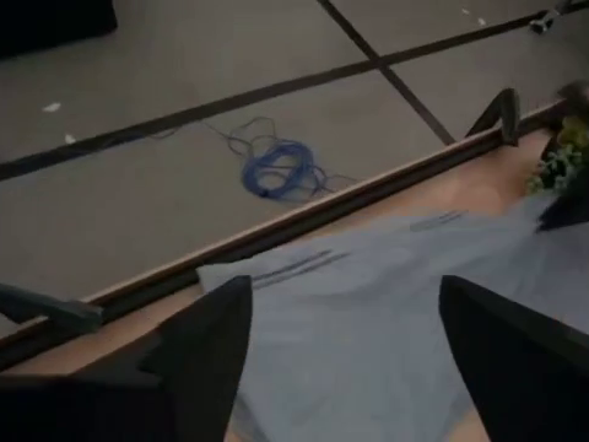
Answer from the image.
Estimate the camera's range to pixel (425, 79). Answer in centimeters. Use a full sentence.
Measured from the camera, pixel (425, 79) is 201.0 centimeters away.

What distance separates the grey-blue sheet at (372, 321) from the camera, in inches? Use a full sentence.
The grey-blue sheet at (372, 321) appears at a camera distance of 16.1 inches.

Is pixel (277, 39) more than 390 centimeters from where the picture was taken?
no

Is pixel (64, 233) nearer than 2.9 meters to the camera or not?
yes

